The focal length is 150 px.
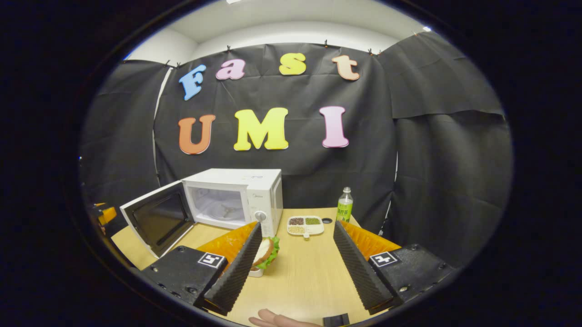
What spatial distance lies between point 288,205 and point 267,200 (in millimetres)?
449

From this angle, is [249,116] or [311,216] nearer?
[311,216]

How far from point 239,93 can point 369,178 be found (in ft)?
3.487

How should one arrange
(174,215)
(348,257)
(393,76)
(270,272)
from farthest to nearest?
1. (393,76)
2. (174,215)
3. (270,272)
4. (348,257)

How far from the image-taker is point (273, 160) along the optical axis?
0.870 m

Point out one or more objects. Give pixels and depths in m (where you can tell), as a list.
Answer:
- sandwich (266,252)
- white microwave (231,200): 0.763 m
- green bottle (344,205): 0.533 m

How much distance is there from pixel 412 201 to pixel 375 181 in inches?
11.88

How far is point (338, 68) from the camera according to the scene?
30.42 inches

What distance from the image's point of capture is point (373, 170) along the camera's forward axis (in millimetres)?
832

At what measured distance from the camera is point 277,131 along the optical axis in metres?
0.854

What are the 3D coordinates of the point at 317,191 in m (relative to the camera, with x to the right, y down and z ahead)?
(0.153, 0.175, 0.882)

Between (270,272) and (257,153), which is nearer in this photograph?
(270,272)

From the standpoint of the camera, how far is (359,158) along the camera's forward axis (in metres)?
0.840

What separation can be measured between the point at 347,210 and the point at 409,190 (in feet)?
1.597

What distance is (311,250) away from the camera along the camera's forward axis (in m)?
0.437

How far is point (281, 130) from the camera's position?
85.3 centimetres

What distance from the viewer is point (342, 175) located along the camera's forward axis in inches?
33.94

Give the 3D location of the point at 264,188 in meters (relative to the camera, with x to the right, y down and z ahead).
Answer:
(-0.096, 0.084, 0.485)
